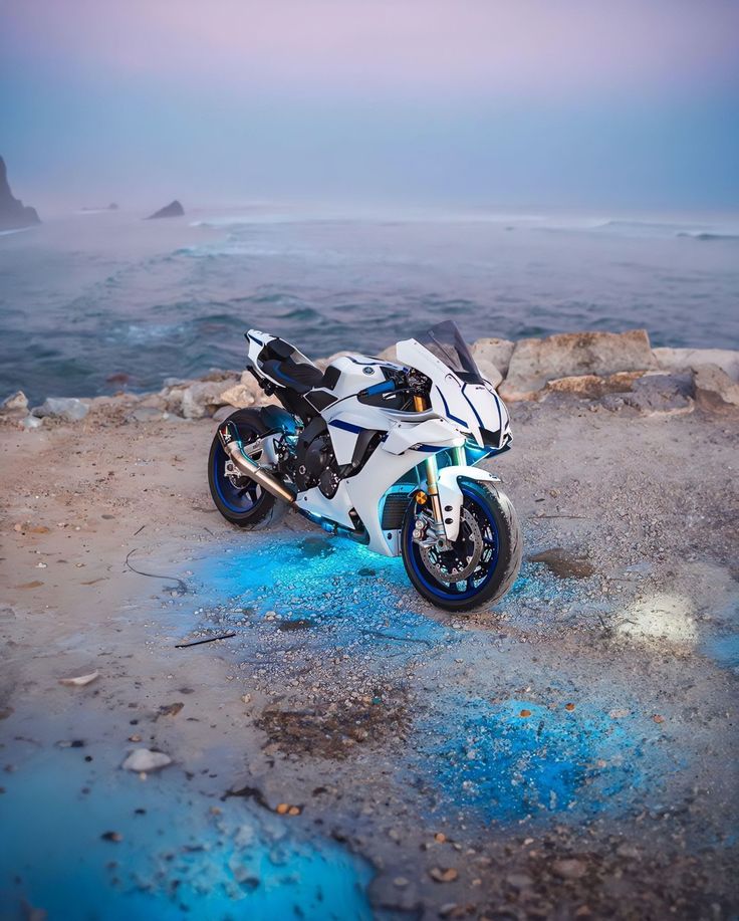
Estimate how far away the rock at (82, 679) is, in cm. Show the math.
Edge pixels: (62, 683), (100, 674)
Real span ≈ 14.8 cm
Span in the image = √((100 − 62)² + (683 − 674)²) = 39 px
Focal length ≈ 800 px
Depth = focal length × real span / span in the image = 800 × 14.8 / 39 = 303.6 cm
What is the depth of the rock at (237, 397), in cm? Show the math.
Edge pixels: (219, 397), (254, 397)
Real span ≈ 30.1 cm
Span in the image = 254 − 219 = 35 px
Depth = focal length × real span / span in the image = 800 × 30.1 / 35 = 688.0 cm
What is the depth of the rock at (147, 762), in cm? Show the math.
Edge pixels: (128, 754), (169, 765)
Real span ≈ 13.9 cm
Span in the image = √((169 − 128)² + (765 − 754)²) = 42 px
Depth = focal length × real span / span in the image = 800 × 13.9 / 42 = 264.8 cm
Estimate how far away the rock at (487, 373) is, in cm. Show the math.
Edge pixels: (475, 359), (501, 383)
Real span ≈ 33.2 cm
Span in the image = √((501 − 475)² + (383 − 359)²) = 35 px
Depth = focal length × real span / span in the image = 800 × 33.2 / 35 = 758.9 cm
